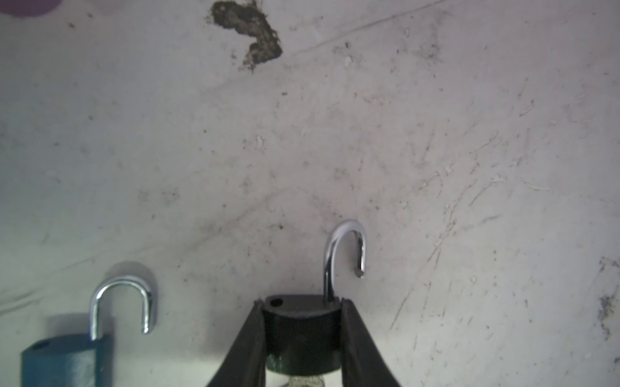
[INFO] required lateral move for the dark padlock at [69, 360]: Left.
